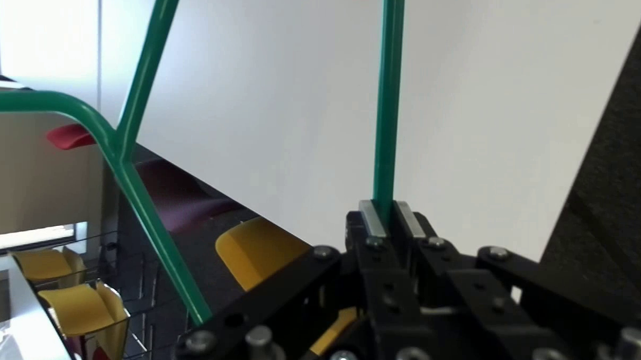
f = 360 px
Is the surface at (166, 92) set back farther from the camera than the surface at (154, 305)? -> No.
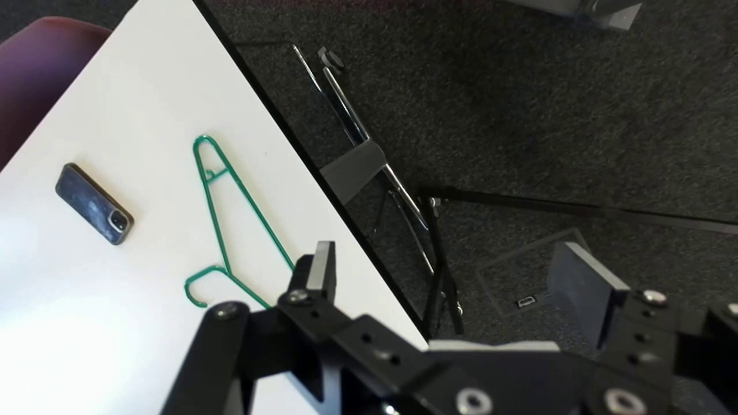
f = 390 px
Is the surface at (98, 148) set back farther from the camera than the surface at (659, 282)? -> No.
